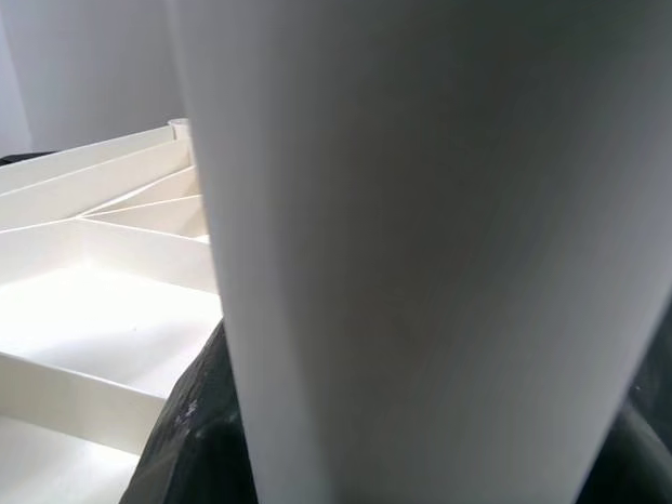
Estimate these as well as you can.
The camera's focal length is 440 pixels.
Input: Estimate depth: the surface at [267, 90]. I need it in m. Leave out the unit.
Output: 0.04
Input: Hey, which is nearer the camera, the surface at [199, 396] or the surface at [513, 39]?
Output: surface at [513, 39]
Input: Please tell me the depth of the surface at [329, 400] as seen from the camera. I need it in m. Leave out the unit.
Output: 0.06
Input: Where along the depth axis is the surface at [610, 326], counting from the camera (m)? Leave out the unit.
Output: 0.05
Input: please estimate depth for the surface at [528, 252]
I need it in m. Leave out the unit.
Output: 0.05
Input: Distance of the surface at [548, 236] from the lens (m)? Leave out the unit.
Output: 0.05
